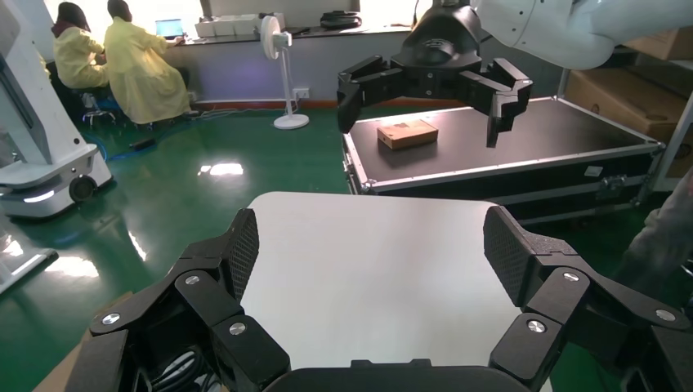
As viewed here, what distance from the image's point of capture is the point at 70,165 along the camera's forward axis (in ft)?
7.735

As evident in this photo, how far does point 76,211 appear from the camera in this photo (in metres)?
2.362

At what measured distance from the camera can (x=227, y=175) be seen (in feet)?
9.143

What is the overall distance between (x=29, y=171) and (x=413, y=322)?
9.096 ft

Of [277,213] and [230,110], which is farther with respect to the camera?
[230,110]

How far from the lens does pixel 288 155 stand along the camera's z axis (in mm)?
3078

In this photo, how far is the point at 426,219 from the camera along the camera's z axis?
75.5 centimetres

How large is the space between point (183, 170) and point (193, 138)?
61.5 centimetres

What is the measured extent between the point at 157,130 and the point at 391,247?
352.5 cm

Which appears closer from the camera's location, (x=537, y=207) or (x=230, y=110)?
(x=537, y=207)

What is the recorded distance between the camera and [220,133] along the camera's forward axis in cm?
343.6

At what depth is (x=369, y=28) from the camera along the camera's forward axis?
344.9cm

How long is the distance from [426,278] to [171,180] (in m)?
2.571

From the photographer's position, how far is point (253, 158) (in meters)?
3.022

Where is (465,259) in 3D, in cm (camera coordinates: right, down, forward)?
(21.5, 10.7, 64.7)

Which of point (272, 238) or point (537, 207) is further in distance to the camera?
point (537, 207)

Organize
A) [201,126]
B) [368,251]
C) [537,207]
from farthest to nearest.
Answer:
[201,126], [537,207], [368,251]

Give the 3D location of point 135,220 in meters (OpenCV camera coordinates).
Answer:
(-1.379, 0.128, 2.297)

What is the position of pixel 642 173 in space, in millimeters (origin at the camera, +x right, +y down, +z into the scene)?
(1398, -127, 1666)

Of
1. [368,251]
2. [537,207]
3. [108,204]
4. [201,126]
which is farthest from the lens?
[201,126]

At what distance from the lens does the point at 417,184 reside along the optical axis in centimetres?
143.1

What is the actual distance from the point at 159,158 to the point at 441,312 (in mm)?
3049

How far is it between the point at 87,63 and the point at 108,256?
9.014 ft
